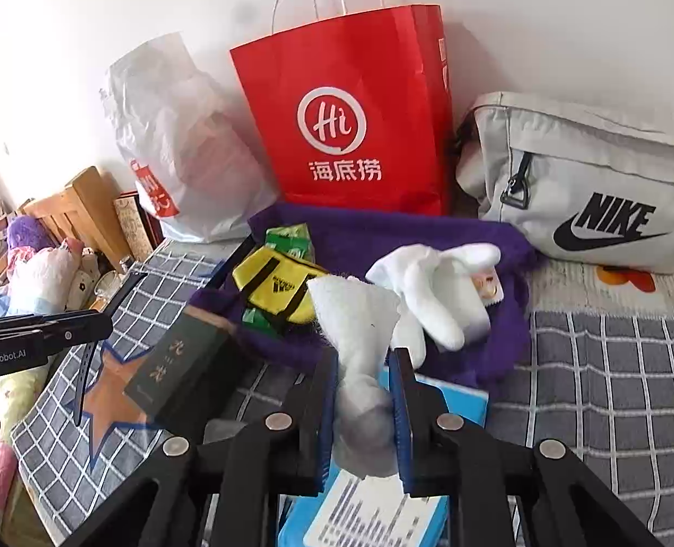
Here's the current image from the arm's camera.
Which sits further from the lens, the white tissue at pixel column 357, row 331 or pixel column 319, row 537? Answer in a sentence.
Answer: Between pixel column 319, row 537 and the white tissue at pixel column 357, row 331, the one lying at greater depth is pixel column 319, row 537.
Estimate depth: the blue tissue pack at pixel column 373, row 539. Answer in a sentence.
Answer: In this image, the depth of the blue tissue pack at pixel column 373, row 539 is roughly 148mm.
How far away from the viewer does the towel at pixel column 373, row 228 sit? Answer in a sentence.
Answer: The towel at pixel column 373, row 228 lies at roughly 417mm from the camera.
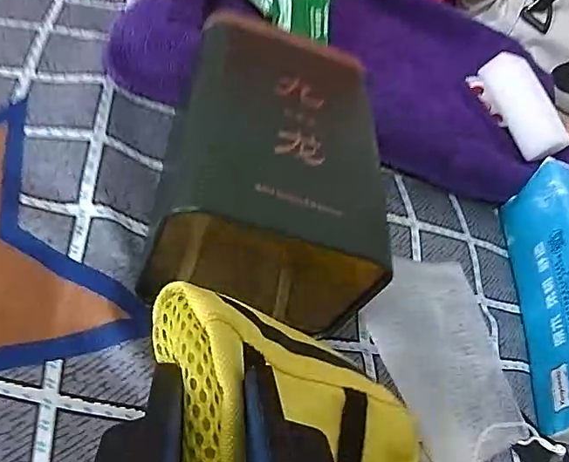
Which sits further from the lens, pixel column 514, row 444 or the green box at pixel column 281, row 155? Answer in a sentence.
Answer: Between the green box at pixel column 281, row 155 and pixel column 514, row 444, the one lying at greater depth is pixel column 514, row 444.
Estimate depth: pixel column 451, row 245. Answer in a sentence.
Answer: In this image, the depth of pixel column 451, row 245 is roughly 297mm.
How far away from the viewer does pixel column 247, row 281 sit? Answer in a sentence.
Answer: Pixel column 247, row 281 lies at roughly 184mm from the camera.
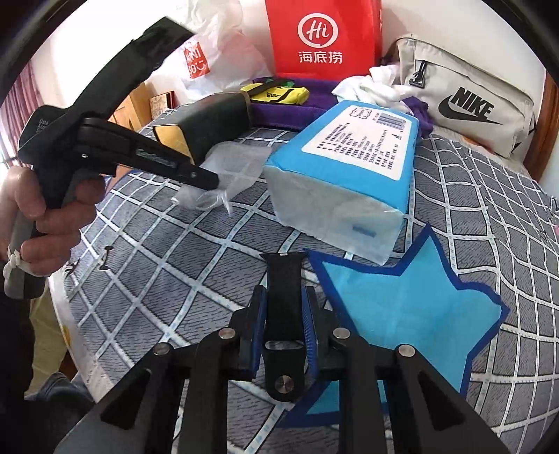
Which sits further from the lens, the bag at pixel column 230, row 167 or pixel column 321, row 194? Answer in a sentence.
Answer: Between pixel column 321, row 194 and the bag at pixel column 230, row 167, the one lying at greater depth is the bag at pixel column 230, row 167.
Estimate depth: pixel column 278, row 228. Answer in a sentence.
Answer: In this image, the depth of pixel column 278, row 228 is roughly 164mm.
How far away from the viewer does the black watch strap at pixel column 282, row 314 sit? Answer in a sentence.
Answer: The black watch strap at pixel column 282, row 314 lies at roughly 113mm from the camera.
